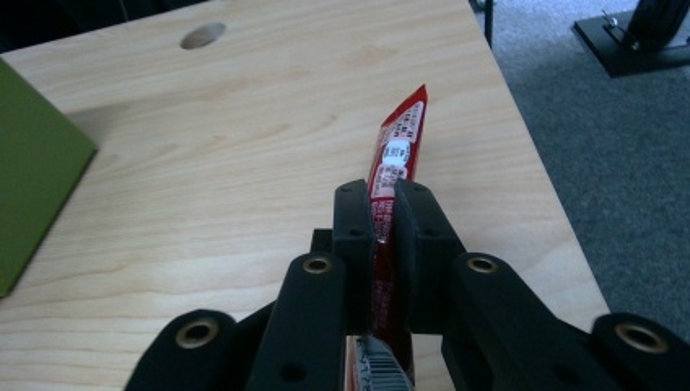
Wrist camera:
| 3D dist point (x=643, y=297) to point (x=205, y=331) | 87 cm |
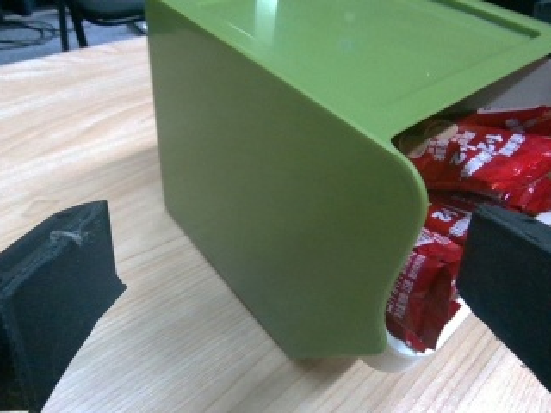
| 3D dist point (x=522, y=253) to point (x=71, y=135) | 29 cm |
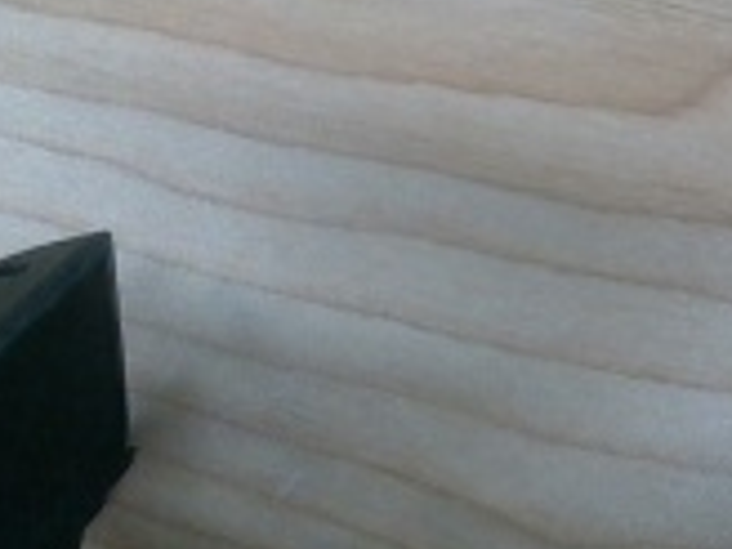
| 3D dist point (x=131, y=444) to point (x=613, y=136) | 7 cm |
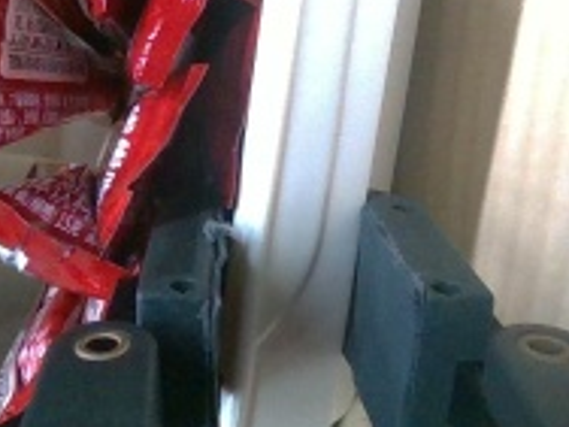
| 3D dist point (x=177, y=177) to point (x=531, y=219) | 7 cm |
